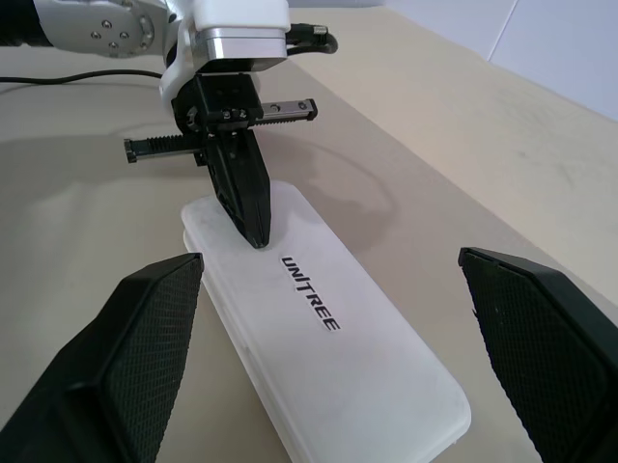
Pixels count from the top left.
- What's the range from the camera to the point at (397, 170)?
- roughly 364 mm
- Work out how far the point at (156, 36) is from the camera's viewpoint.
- roughly 259 mm
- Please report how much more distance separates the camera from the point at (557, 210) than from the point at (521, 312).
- roughly 282 mm
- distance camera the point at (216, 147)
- roughly 226 mm
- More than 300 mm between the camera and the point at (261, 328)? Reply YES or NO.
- NO
